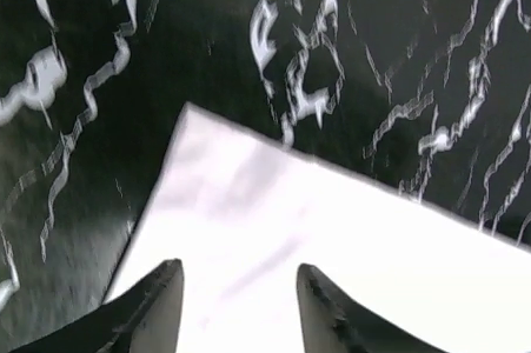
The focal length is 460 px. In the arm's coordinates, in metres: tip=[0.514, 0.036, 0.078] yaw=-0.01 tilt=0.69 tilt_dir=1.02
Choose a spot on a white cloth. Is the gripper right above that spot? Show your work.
White cloth: pixel (338, 258)
Going straight down, the gripper lands at: (187, 222)
Gap right in the picture: about 0.079 m
Gap up in the picture: about -0.028 m
Picture right, in the arm's axes = (cos(yaw), sin(yaw)) = (cos(-0.01), sin(-0.01)) = (1.000, -0.010)
Picture up, in the arm's axes = (-sin(yaw), cos(yaw)) = (0.010, 1.000)
Move = gap right * picture right + gap up * picture up = 0.079 * (1.000, -0.010) + (-0.028) * (0.010, 1.000) = (0.079, -0.029) m
New position = tip + move = (0.514, 0.036) + (0.079, -0.029) = (0.593, 0.007) m
Distance to move = sqrt(0.079^2 + (-0.029)^2) = 0.084 m
Lined up (within 0.02 m)? 0.084 >= 0.02, so no
